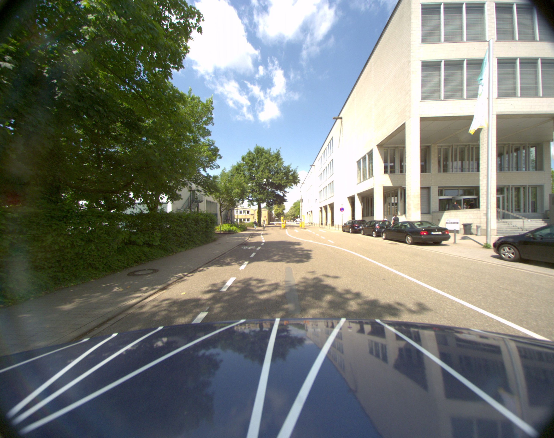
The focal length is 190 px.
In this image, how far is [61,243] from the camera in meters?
4.48

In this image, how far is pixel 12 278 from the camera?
12.4 feet

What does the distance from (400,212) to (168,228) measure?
2130 centimetres

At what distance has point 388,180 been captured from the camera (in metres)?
19.8

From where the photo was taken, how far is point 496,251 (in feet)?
23.7

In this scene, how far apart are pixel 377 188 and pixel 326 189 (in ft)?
78.8

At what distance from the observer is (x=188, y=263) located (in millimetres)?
7597

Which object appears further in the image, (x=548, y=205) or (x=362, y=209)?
(x=362, y=209)

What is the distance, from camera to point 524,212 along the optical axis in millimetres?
19602

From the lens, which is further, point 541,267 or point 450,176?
point 450,176

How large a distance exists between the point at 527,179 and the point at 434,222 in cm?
1012

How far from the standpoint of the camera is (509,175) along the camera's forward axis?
19473 mm

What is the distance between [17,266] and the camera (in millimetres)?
3776

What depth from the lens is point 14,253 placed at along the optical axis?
381cm

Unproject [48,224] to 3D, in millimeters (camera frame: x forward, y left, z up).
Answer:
(4305, 5083, -77)

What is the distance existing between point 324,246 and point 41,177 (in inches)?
471

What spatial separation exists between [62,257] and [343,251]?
9952 mm

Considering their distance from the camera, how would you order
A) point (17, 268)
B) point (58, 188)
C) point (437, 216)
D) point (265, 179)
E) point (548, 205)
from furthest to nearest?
point (265, 179)
point (437, 216)
point (548, 205)
point (58, 188)
point (17, 268)

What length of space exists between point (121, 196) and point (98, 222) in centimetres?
209

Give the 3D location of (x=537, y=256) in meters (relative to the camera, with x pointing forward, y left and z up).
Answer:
(6.01, -8.02, -1.10)

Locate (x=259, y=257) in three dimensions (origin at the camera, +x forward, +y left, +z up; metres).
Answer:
(8.75, 0.83, -1.63)

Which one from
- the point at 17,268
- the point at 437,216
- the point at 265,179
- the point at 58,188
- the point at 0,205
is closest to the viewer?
the point at 17,268
